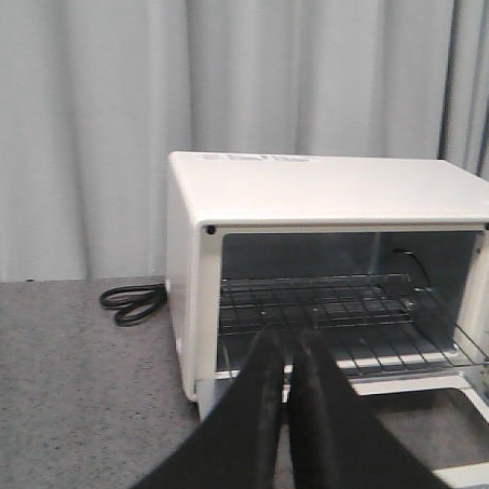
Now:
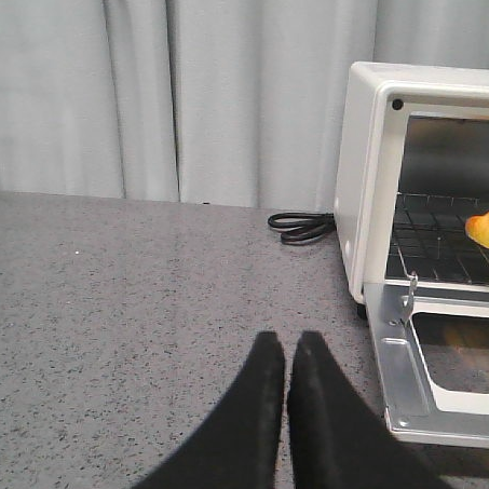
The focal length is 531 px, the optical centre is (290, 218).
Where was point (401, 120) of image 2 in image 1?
[215, 242]
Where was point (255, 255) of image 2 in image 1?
[88, 344]
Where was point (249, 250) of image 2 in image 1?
[82, 339]
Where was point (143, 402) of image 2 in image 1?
out of view
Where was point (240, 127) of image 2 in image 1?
[60, 203]
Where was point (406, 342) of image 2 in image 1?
hidden
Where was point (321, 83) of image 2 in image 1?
[143, 155]
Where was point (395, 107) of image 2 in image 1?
[209, 232]
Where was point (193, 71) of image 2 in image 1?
[1, 152]
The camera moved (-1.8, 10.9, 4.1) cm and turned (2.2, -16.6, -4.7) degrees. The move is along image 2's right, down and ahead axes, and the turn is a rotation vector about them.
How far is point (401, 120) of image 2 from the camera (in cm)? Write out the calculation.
Match in image 1: (215, 242)
Lens distortion: small
Corrected for the turn = (215, 242) rotated by (-2.2, 16.6, 4.7) degrees = (367, 263)
Shift in y = 263 - 120 = 143 px
Pixels from centre = 263 - 218 = 45 px
Depth = (focal length * move down - pixels from centre * move ahead) / shift = (531 * 10.9 - 45 * 4.1) / 143 = (5787.9 - 184.5) / 143 = 5603.4 / 143 = 39.2 cm
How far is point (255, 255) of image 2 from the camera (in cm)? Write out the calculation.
Match in image 1: (88, 344)
Lens distortion: small
Corrected for the turn = (88, 344) rotated by (-2.2, 16.6, 4.7) degrees = (240, 347)
Shift in y = 347 - 255 = 92 px
Pixels from centre = 347 - 218 = 129 px
Depth = (focal length * move down - pixels from centre * move ahead) / shift = (531 * 10.9 - 129 * 4.1) / 92 = (5787.9 - 528.9) / 92 = 5259 / 92 = 57.2 cm
